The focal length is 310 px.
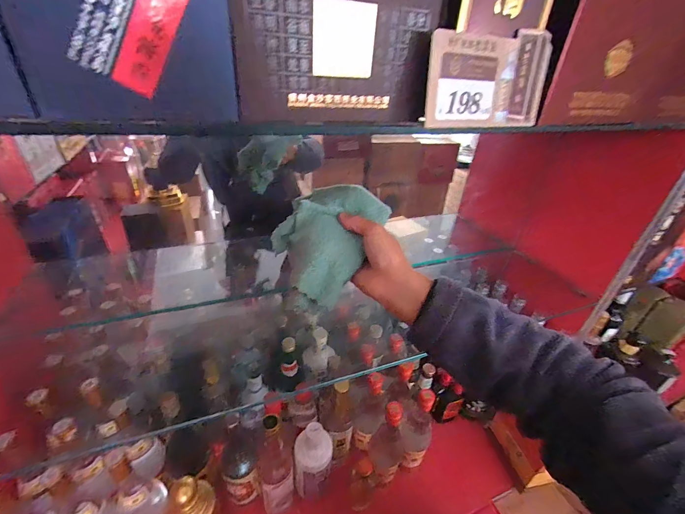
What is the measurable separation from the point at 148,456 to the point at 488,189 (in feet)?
3.66

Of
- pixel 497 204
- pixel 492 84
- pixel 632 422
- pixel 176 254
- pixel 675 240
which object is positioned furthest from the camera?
pixel 176 254

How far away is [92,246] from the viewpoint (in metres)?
1.31

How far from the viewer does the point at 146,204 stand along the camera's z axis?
1397 mm

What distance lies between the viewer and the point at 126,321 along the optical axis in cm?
74.0

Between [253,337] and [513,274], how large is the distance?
0.84 m

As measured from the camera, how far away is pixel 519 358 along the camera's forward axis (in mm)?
292

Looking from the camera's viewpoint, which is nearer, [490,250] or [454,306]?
[454,306]

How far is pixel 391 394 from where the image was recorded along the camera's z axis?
732 mm

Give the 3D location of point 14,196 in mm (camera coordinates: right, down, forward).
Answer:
(-1014, -188, 963)

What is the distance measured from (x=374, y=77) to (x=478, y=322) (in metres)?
0.25

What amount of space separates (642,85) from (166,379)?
3.781 ft

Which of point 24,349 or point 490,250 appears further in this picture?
point 490,250

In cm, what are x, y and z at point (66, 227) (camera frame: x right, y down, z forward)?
(-108.8, -11.7, 122.7)

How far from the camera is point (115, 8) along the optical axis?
19.8 centimetres

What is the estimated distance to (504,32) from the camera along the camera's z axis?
0.30 metres

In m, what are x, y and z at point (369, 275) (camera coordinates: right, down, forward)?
(0.030, 0.020, 0.342)

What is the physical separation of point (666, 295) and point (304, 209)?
1.22 m

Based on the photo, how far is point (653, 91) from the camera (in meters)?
0.53

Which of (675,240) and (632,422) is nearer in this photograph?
(632,422)

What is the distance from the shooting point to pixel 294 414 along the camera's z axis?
735mm

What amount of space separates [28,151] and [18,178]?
0.11 metres

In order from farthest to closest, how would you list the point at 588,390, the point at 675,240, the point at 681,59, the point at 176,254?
the point at 176,254 → the point at 675,240 → the point at 681,59 → the point at 588,390
